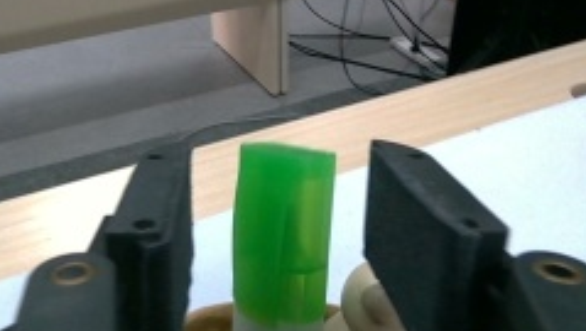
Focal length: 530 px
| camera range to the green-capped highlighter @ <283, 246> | 3.6 inches |
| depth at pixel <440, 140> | 15.5 inches |
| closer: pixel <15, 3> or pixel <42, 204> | Pixel <42, 204> |
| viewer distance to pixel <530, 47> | 56.5 inches |
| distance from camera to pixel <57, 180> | 56.8 inches |
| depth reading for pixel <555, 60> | 20.0 inches |
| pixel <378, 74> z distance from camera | 77.2 inches |
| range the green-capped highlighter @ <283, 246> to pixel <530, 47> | 59.5 inches |
